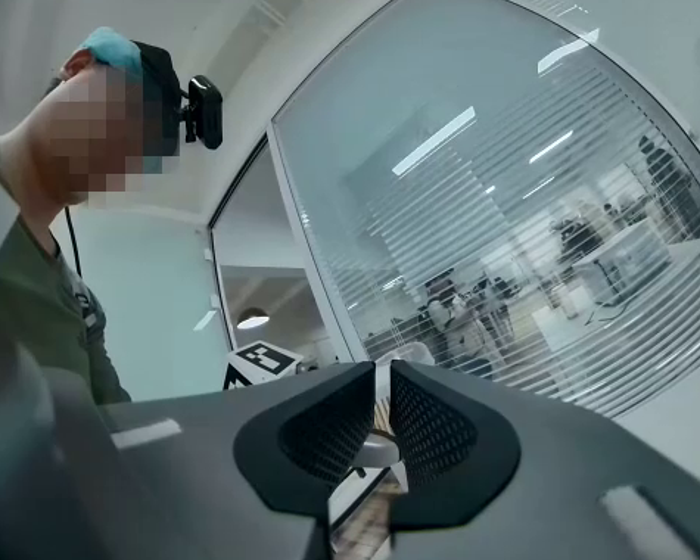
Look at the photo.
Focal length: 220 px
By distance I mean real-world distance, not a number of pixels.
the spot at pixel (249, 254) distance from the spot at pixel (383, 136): 152.3 centimeters.
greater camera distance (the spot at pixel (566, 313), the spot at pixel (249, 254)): The spot at pixel (249, 254).
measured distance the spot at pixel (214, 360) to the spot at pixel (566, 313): 157.5 centimeters.
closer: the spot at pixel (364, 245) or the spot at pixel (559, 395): The spot at pixel (559, 395).
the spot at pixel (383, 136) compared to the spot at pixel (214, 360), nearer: The spot at pixel (383, 136).
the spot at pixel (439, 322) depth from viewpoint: 53.5 centimeters.
